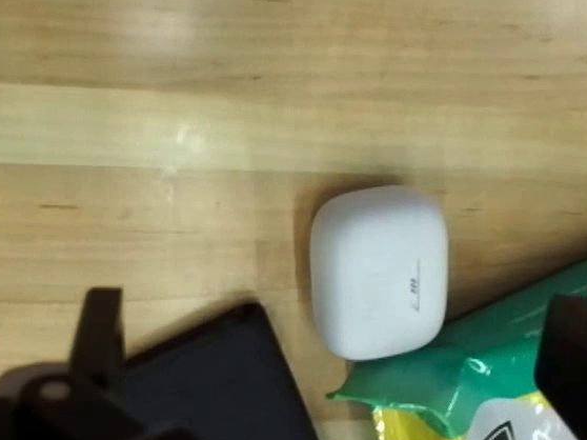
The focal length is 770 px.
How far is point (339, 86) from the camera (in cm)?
26.7
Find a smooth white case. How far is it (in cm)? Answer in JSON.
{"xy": [378, 228], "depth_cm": 25.8}
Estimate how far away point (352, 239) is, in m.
0.258
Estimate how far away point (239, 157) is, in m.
0.270
